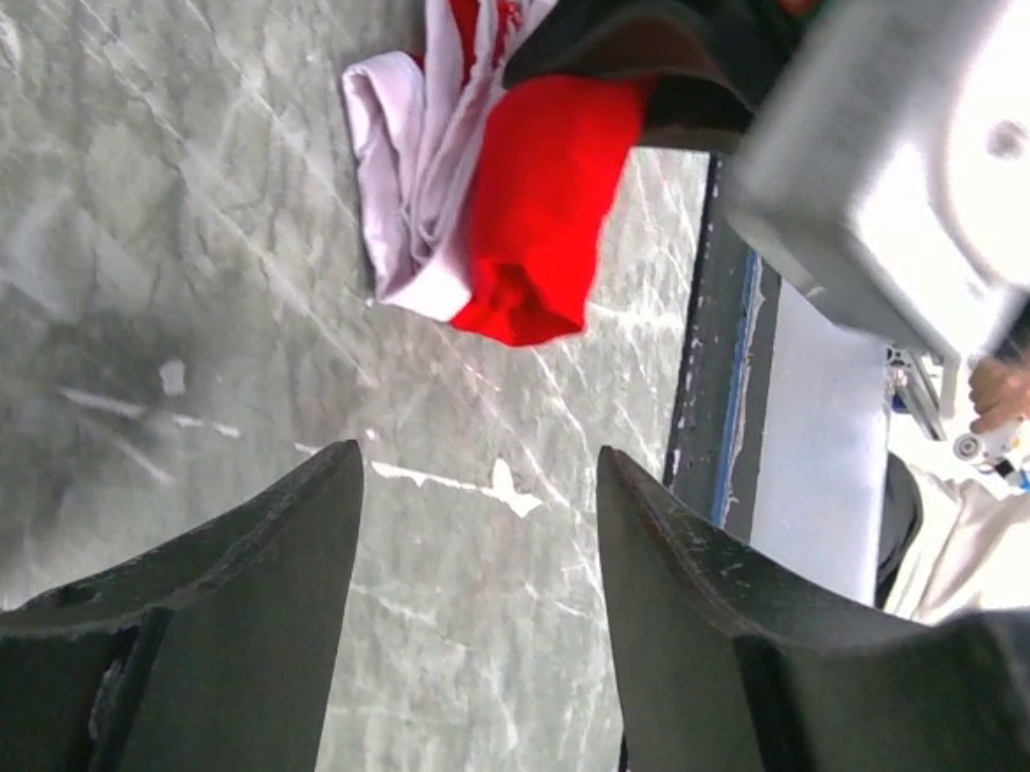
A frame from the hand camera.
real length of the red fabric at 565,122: 77 mm.
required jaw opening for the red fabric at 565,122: 36 mm.
